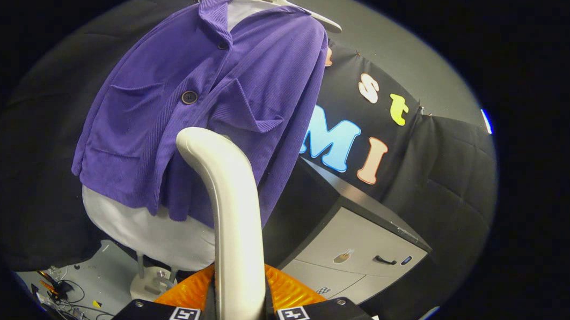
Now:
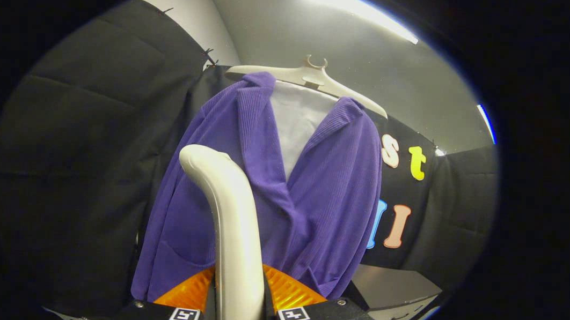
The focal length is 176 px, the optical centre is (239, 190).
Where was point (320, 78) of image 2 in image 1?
[277, 0]
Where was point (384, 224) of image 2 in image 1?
[356, 151]
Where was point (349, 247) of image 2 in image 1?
[290, 84]
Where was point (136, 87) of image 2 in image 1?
[123, 23]
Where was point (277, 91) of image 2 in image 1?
[233, 1]
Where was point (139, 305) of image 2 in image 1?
on the gripper
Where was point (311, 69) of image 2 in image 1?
out of view
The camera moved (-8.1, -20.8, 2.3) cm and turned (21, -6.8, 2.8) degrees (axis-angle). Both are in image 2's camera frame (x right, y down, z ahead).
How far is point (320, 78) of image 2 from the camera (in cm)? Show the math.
Same point in image 1: (277, 0)
Lens distortion: too large to triangulate
Depth by eye ≈ 28.0 cm
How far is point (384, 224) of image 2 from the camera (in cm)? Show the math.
Same point in image 1: (356, 151)
Lens distortion: too large to triangulate
Depth by eye ≈ 71.6 cm
